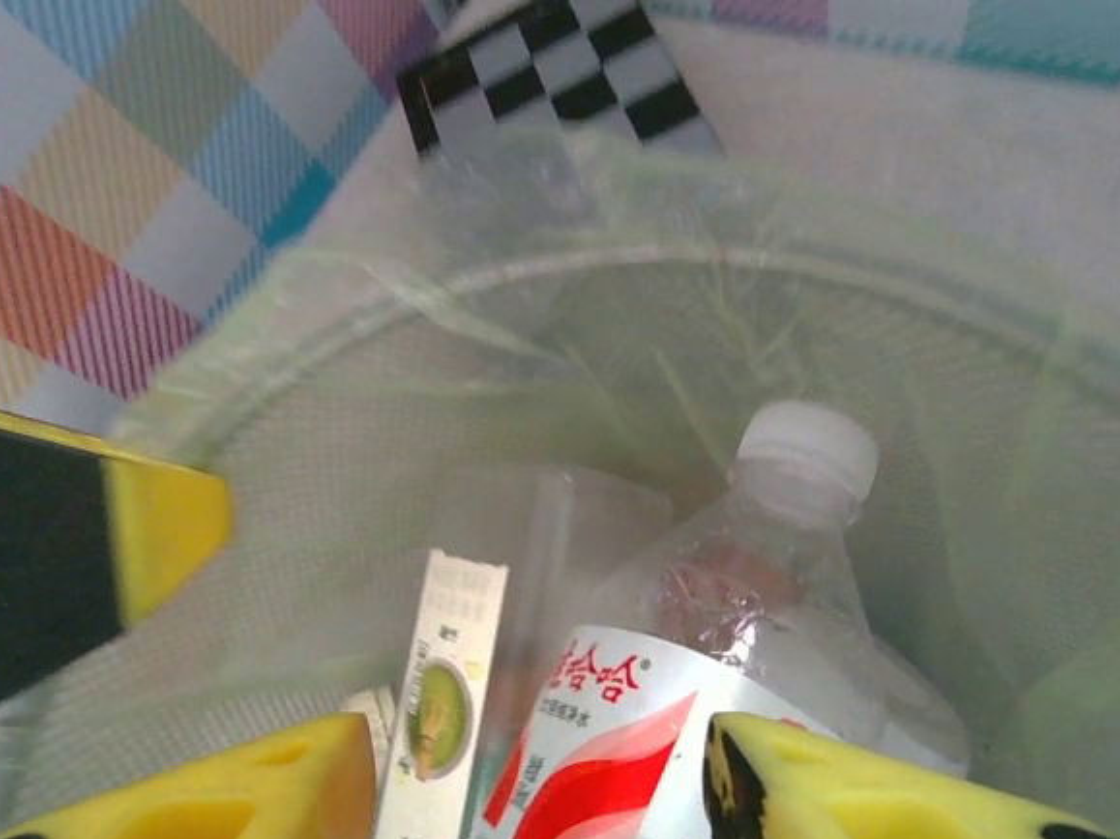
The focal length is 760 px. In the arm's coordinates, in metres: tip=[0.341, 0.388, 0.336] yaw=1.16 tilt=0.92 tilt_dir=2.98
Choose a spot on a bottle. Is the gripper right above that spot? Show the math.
Bottle: pixel (737, 613)
Where the gripper would land: (625, 767)
Gap right in the picture ≈ 0.022 m
Gap up in the picture ≈ 0.028 m
Picture right, in the arm's axes = (cos(yaw), sin(yaw)) = (cos(1.16), sin(1.16)) = (0.399, 0.917)
Picture up, in the arm's axes = (-sin(yaw), cos(yaw)) = (-0.917, 0.399)
Move = gap right × picture right + gap up × picture up = 0.022 × (0.399, 0.917) + 0.028 × (-0.917, 0.399) = (-0.017, 0.031) m
Target = tip + move = (0.341, 0.388) + (-0.017, 0.031) = (0.324, 0.419) m
Length of the move = √((-0.017)² + 0.031²) = 0.035 m
Lined up (within 0.02 m)? 0.035 ≥ 0.02, so no
